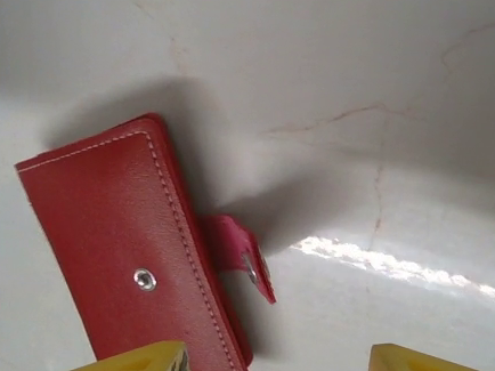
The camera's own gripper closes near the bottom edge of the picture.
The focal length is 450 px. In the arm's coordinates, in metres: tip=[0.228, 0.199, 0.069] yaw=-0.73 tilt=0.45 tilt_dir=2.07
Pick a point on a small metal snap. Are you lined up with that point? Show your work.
Small metal snap: pixel (144, 276)
Where the gripper would land: (352, 256)
Gap right in the image ≈ -0.071 m
Gap up in the image ≈ -0.015 m
Image right, in the arm's axes = (cos(yaw), sin(yaw)) = (cos(-0.73), sin(-0.73)) = (0.745, -0.667)
Image up, in the arm's axes = (-sin(yaw), cos(yaw)) = (0.667, 0.745)
Move = gap right × image right + gap up × image up = -0.071 × (0.745, -0.667) + (-0.015) × (0.667, 0.745) = (-0.063, 0.036) m
Goal = tip + move = (0.228, 0.199) + (-0.063, 0.036) = (0.165, 0.235) m
Length of the move = √((-0.063)² + 0.036²) = 0.073 m
Lined up (within 0.02 m)? 0.073 ≥ 0.02, so no
